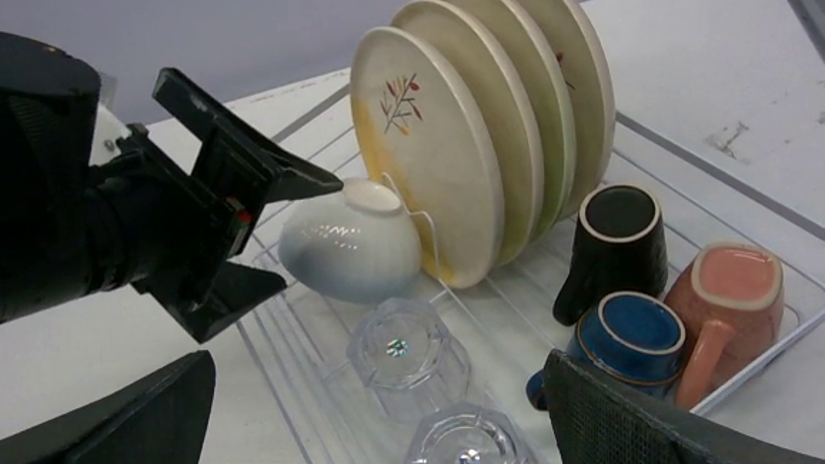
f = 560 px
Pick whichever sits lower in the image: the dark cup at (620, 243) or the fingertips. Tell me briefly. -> The fingertips are lower in the image.
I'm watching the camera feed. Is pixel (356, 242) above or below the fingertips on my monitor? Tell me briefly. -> Pixel (356, 242) appears above the fingertips in the 2D image.
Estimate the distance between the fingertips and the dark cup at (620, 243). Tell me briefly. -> 26.3 cm.
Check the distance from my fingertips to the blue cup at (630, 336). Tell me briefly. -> 22.8 cm, roughly.
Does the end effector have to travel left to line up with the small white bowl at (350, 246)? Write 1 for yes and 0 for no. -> 1
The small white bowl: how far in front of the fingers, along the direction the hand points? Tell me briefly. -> Roughly 20.5 cm.
